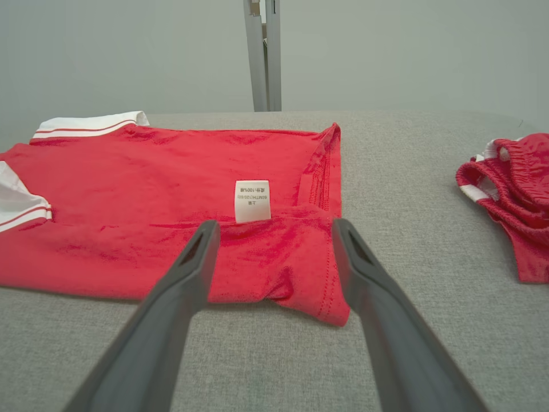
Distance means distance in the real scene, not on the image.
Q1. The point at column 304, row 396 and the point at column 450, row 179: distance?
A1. 245 millimeters

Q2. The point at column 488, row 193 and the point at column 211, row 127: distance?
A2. 337 millimeters

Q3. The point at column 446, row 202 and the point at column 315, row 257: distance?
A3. 154 millimeters

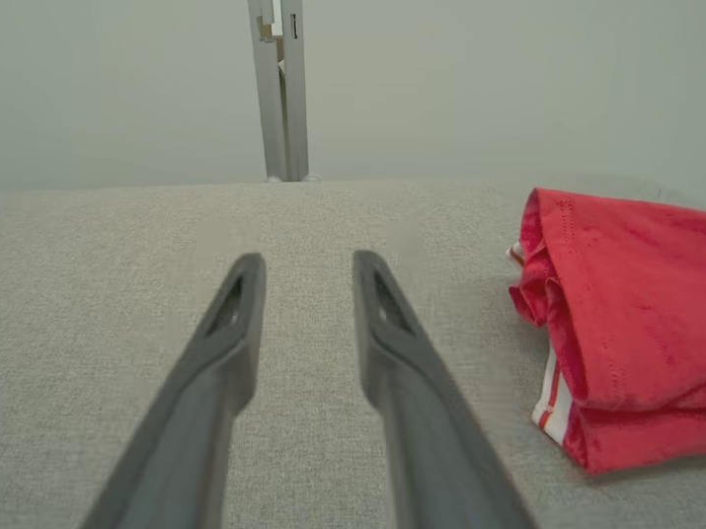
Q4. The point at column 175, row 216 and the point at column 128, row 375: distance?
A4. 199 millimeters

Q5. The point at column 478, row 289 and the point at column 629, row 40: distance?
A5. 593 millimeters

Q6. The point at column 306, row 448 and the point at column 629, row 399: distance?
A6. 156 millimeters

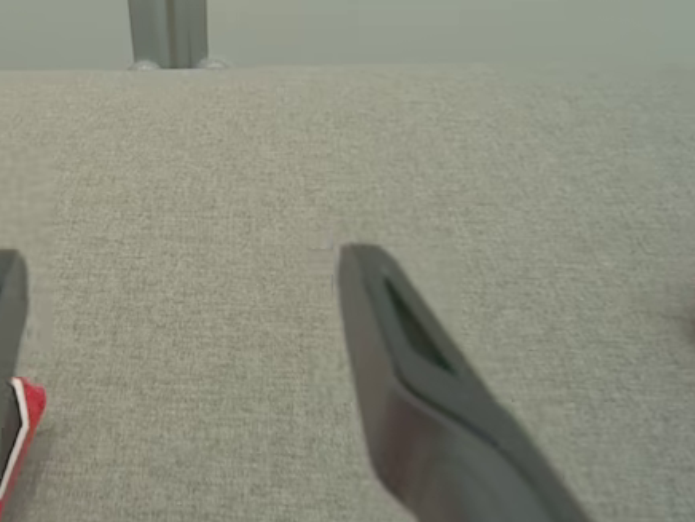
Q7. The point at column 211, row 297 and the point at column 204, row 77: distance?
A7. 207 millimeters

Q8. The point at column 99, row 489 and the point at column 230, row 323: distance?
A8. 76 millimeters

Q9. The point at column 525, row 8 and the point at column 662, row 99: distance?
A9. 333 millimeters

